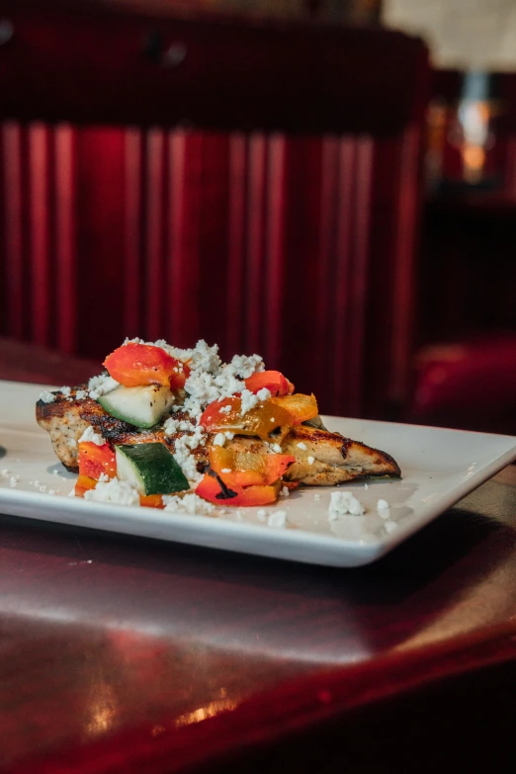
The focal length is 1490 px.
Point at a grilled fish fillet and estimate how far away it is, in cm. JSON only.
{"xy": [305, 468], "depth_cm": 68.2}
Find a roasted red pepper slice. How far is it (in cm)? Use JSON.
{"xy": [145, 367], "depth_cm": 70.3}
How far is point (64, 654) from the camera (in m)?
0.53
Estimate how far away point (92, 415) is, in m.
0.71
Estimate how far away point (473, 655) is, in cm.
53.5
